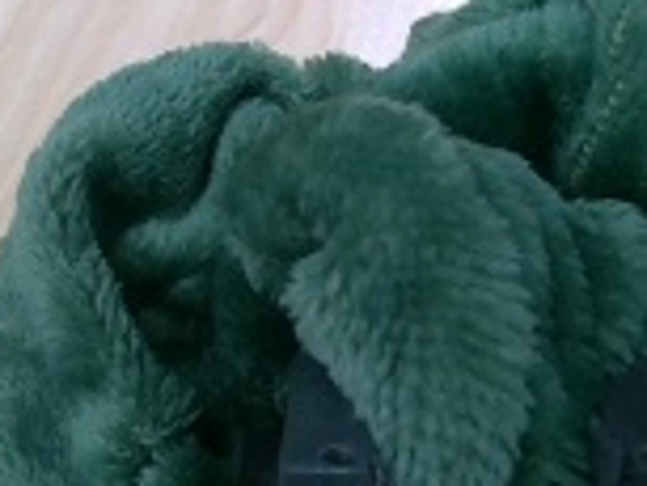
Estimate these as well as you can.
<question>Need depth of the surface at 222,272 from the camera.
a. 47 mm
b. 23 mm
c. 11 mm
d. 97 mm</question>
<answer>d</answer>
<question>For this image, determine the depth of the bunched green cloth at 403,323.
a. 9 mm
b. 18 mm
c. 76 mm
d. 37 mm</question>
<answer>c</answer>
<question>distance camera the surface at 251,196
a. 178 mm
b. 90 mm</question>
<answer>b</answer>
<question>The surface at 154,369 is how far from the camera?
a. 92 mm
b. 161 mm</question>
<answer>a</answer>
<question>Would the surface at 589,183 be farther from the viewpoint than the surface at 475,285?
a. Yes
b. No</question>
<answer>a</answer>
<question>Does the surface at 395,445 sit beyond the 200 mm mark from the camera?
a. No
b. Yes</question>
<answer>a</answer>
<question>Could you work out the distance between the surface at 61,441 and the bunched green cloth at 403,323?
a. 40 mm
b. 58 mm
c. 82 mm
d. 117 mm</question>
<answer>a</answer>
<question>Find the depth of the surface at 61,441.
a. 94 mm
b. 184 mm</question>
<answer>a</answer>
